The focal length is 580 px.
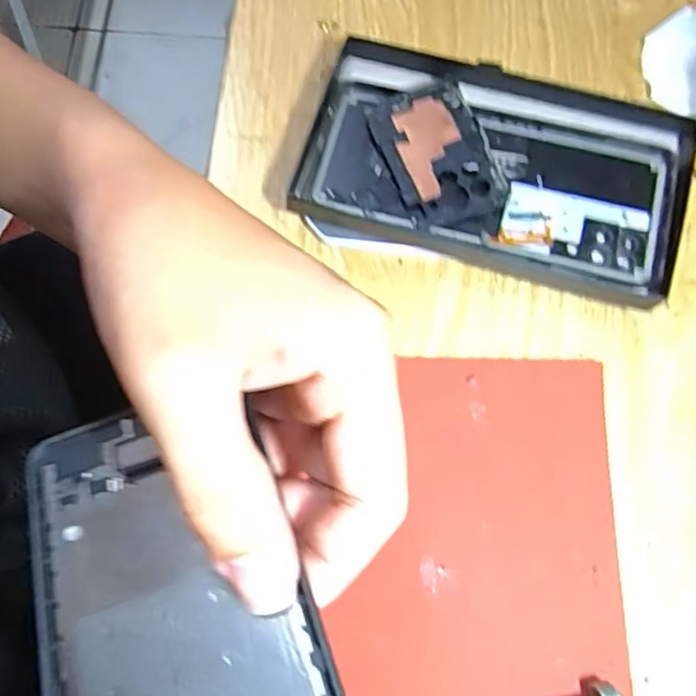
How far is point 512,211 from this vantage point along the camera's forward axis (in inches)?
11.51

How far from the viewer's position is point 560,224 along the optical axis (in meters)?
0.294

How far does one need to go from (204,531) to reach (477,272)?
0.694 feet

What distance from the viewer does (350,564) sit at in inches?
6.06

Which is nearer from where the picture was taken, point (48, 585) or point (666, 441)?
point (48, 585)

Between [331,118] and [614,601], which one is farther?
[331,118]

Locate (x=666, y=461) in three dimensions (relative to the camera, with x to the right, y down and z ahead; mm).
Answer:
(141, 52, 288)

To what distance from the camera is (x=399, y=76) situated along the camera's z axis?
31.0cm

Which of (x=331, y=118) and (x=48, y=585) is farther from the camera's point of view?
(x=331, y=118)

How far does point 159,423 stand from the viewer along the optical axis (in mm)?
132

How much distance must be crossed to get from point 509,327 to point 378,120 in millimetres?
119

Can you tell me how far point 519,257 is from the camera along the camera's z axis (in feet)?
0.944

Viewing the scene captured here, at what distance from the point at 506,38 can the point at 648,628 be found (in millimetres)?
304

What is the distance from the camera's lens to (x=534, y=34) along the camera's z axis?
0.350m

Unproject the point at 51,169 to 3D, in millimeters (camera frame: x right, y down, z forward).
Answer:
(-91, -54, 168)

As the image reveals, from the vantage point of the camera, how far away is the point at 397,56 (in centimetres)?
31.0

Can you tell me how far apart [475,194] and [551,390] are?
9.8 centimetres

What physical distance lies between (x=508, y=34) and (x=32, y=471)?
33.2 cm

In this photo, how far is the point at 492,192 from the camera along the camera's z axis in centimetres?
29.1

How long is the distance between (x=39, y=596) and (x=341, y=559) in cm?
8.4

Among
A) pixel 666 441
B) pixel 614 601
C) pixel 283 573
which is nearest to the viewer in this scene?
pixel 283 573

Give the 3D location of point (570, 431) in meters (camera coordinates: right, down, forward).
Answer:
(0.096, 0.037, 0.275)

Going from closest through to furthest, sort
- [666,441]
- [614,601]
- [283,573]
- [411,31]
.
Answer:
[283,573] → [614,601] → [666,441] → [411,31]
